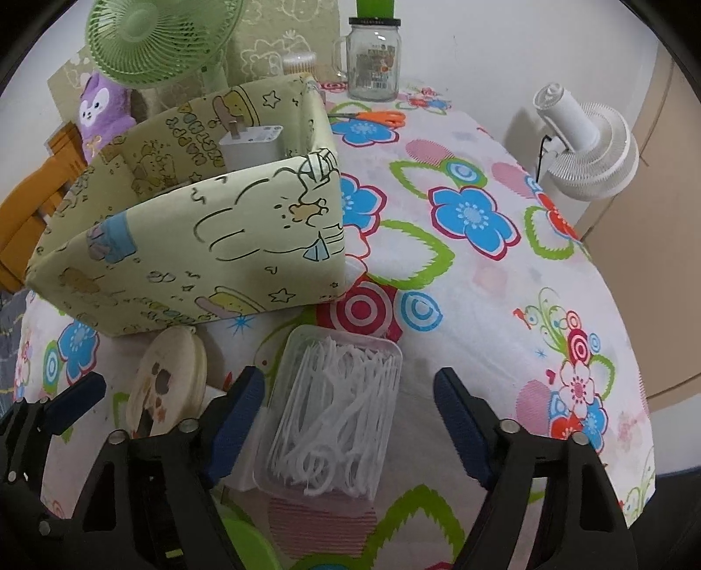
1. For the surface at (295, 342) and the surface at (378, 402), which is farther from the camera?
That's the surface at (295, 342).
2. What's the depth to the surface at (401, 195)?
I'd say 0.211 meters.
3. What depth does the camera see the surface at (225, 97) at?
Around 0.150 meters.
4. Please tell me the depth of the surface at (403, 524) as seen from the camera.
That's 0.104 meters.
5. Camera-to-surface at (174, 365) range?
Looks like 0.122 meters.
6. Please tell me the depth of the surface at (403, 523) as seen from the camera.
Around 0.104 meters.
7. What is the direct line distance between the surface at (295, 342) and the surface at (403, 523)?
About 0.120 meters apart.
8. How far would I have to move to get from the surface at (174, 365) to the surface at (225, 97) in a straight line?
~0.197 meters
